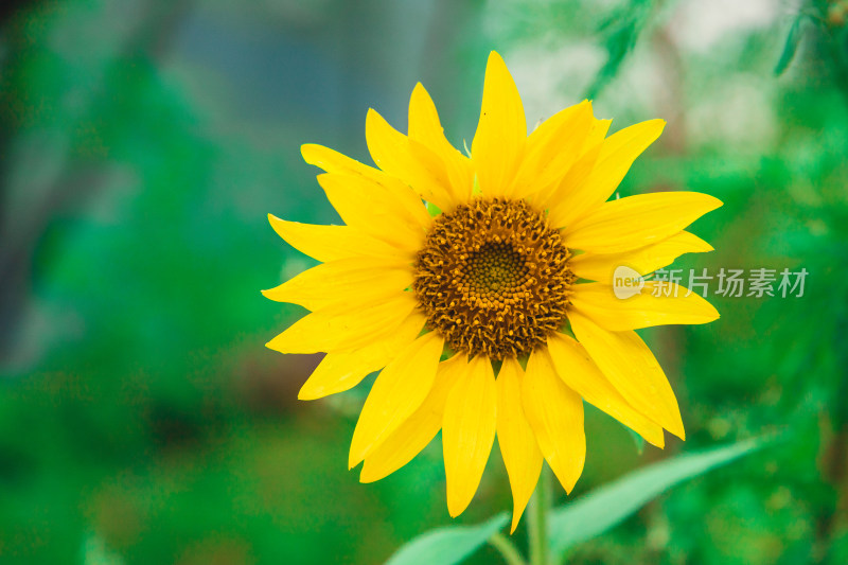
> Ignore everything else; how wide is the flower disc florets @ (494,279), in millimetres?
50
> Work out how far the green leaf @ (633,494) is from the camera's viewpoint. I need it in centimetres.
31.2
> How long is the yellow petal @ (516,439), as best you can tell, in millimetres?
51
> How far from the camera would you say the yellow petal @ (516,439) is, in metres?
0.265
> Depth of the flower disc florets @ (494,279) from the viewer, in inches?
11.7
